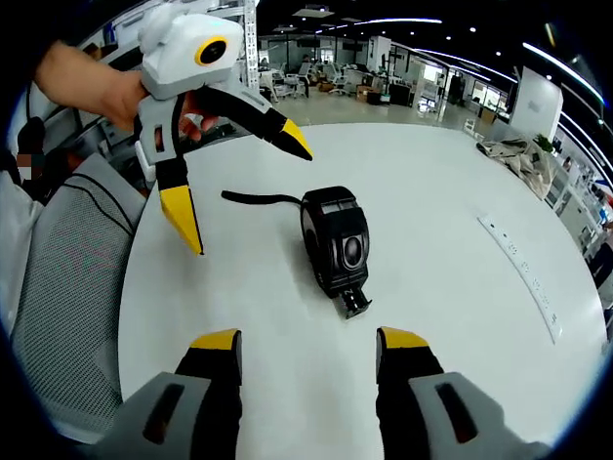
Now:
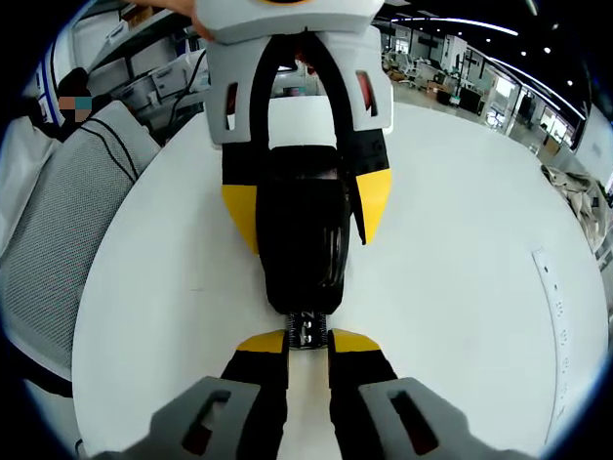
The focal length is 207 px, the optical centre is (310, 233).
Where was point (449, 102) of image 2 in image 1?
[380, 101]
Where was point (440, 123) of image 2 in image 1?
[382, 134]
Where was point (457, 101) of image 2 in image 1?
[387, 98]
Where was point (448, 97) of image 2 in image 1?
[378, 96]
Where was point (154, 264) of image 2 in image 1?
[203, 299]
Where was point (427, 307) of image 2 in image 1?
[412, 269]
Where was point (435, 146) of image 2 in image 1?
[384, 158]
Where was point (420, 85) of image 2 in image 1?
[349, 91]
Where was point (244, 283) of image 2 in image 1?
[294, 288]
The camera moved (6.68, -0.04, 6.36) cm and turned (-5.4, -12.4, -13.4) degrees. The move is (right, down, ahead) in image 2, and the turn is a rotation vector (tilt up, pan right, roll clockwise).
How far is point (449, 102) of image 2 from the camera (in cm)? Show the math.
Match in image 1: (380, 101)
Lens distortion: too large to triangulate
Estimated depth ≈ 277.7 cm
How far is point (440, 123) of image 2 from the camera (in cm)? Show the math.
Match in image 1: (382, 134)
Lens distortion: too large to triangulate
Estimated depth ≈ 35.0 cm
